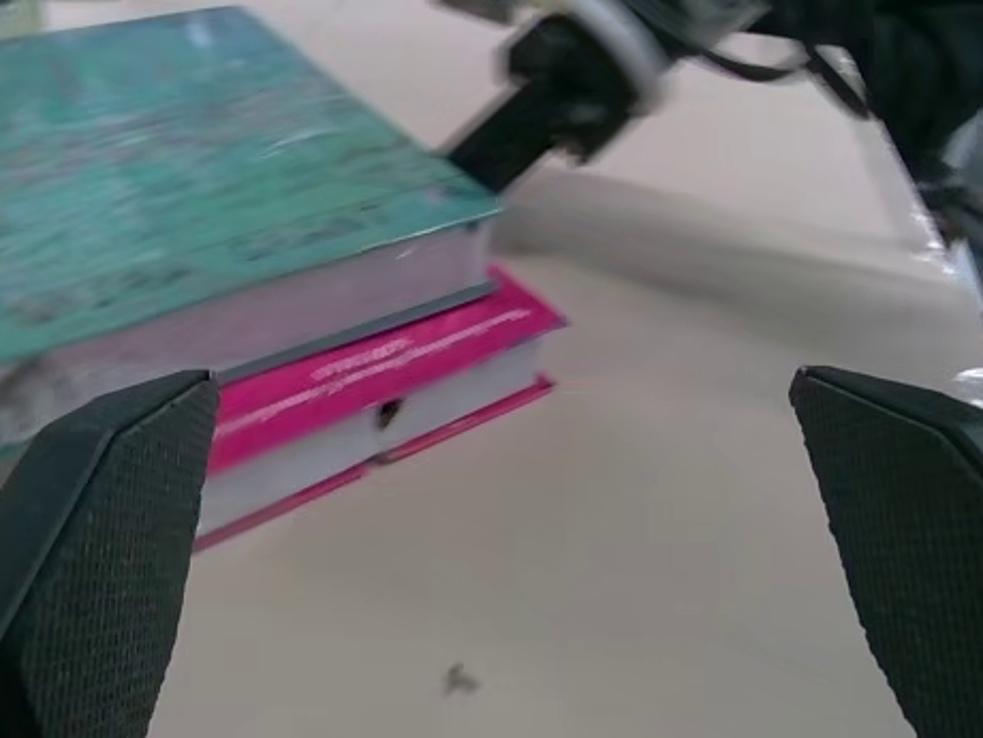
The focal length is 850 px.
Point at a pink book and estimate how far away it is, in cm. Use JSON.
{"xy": [304, 426], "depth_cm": 23.6}
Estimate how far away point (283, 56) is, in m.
0.393
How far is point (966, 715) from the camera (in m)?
0.069
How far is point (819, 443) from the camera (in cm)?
9.6
